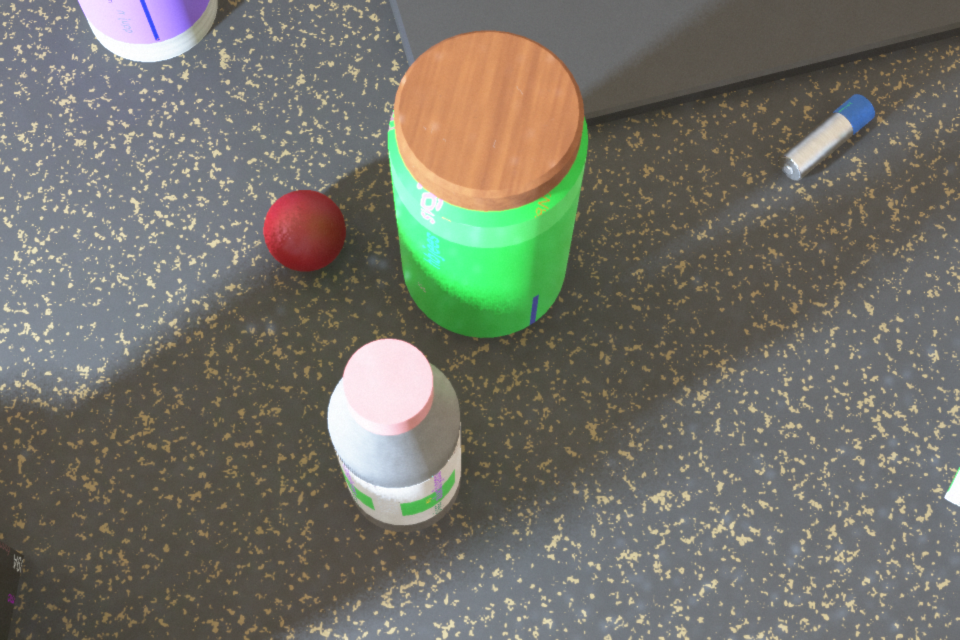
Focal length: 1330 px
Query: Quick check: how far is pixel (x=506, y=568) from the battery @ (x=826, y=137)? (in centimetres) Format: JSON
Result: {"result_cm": 24.5}
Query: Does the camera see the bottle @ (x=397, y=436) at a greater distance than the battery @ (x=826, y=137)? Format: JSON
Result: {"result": false}
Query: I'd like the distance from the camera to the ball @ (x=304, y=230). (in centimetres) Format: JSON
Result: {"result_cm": 57.0}
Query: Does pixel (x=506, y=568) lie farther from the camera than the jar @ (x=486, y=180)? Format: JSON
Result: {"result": true}
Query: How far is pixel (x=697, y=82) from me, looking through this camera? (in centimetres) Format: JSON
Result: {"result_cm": 62.3}
